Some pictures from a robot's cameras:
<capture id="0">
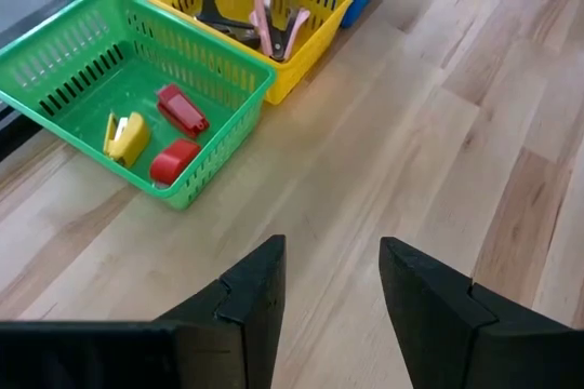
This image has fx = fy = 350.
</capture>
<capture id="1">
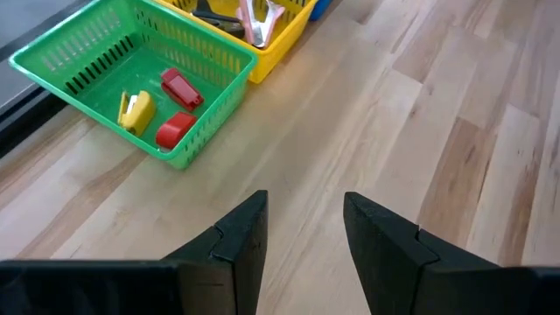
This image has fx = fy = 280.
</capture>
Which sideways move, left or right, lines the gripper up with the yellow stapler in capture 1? left
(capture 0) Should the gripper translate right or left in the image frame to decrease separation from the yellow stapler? left
